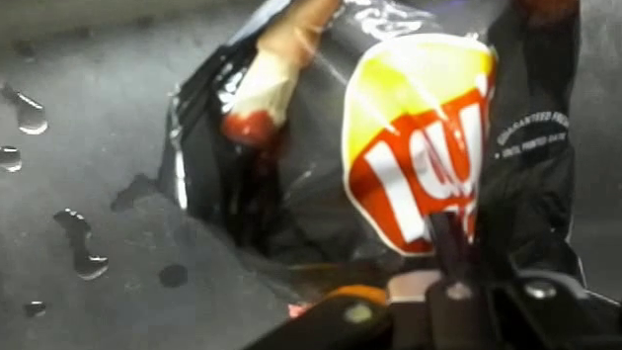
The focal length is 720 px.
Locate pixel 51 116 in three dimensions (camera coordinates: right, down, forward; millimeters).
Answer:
(-105, -24, 296)

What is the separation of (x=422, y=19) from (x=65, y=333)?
235mm

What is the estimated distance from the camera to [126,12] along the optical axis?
28.3 cm

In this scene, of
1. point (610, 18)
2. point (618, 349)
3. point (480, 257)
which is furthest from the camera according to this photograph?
point (610, 18)

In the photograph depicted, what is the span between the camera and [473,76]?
14.7cm

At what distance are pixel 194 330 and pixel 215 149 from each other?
6.72 inches

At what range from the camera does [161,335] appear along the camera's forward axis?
31.4cm

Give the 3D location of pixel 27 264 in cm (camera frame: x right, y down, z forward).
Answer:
(-12.1, 3.8, 31.1)

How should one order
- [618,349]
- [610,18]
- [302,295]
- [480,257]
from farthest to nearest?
[610,18]
[302,295]
[480,257]
[618,349]

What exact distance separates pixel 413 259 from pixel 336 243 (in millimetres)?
18

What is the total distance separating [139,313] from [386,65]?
204 mm

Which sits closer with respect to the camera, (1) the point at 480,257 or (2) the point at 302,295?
(1) the point at 480,257

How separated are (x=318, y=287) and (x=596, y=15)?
164 millimetres

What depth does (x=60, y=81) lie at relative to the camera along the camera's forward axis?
293 mm

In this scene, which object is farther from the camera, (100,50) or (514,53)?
(100,50)

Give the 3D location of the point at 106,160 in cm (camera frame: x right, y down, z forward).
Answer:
(-8.4, -0.6, 29.9)

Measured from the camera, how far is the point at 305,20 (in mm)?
156

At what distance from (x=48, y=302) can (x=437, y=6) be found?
0.233 m

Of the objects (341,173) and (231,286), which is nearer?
(341,173)

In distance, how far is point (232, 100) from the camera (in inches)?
6.23

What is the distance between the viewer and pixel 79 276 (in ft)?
1.022

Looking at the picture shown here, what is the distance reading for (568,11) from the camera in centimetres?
16.2

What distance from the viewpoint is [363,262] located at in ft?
0.530
